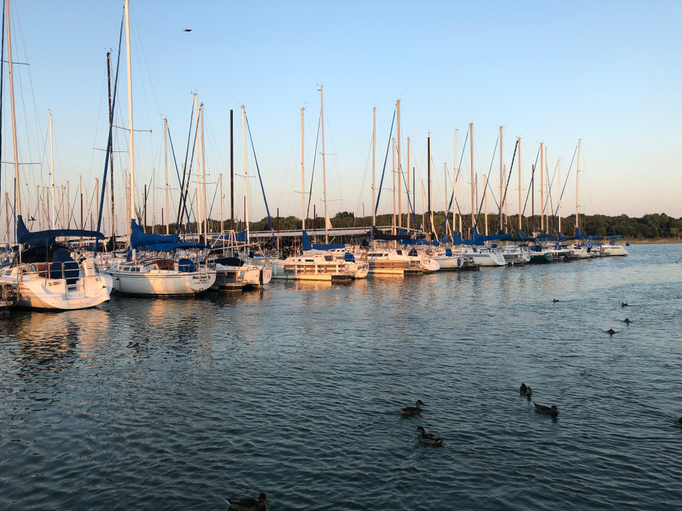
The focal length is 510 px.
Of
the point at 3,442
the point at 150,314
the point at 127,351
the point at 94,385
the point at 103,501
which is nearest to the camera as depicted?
the point at 103,501

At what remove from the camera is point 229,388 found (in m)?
15.4

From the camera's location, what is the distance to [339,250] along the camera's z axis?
53.5 m

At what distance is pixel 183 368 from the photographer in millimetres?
17594

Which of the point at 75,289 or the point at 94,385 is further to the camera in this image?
the point at 75,289

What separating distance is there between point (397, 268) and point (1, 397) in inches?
1795

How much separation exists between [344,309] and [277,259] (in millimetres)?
30357

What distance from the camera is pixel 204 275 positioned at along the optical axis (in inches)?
1454

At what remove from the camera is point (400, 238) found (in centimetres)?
5819

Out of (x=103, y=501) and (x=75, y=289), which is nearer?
(x=103, y=501)

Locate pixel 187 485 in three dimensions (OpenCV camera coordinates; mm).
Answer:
(-2875, 4303, 9492)

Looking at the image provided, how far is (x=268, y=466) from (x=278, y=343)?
1172 centimetres

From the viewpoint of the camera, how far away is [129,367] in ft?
58.4

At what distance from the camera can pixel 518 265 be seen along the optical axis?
72.6 m

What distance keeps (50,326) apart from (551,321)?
84.6ft

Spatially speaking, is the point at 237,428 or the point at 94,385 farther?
the point at 94,385

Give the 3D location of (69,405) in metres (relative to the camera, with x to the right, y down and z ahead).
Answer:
(-7.43, 4.11, 13.88)

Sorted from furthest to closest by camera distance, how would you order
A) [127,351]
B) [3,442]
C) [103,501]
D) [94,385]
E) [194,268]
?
[194,268], [127,351], [94,385], [3,442], [103,501]

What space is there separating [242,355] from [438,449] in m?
10.4

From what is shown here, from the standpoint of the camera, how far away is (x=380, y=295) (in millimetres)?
38906

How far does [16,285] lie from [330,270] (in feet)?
91.4

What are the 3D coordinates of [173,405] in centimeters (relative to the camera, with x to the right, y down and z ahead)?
(-456, 408, 1383)

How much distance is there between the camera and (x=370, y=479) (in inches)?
383
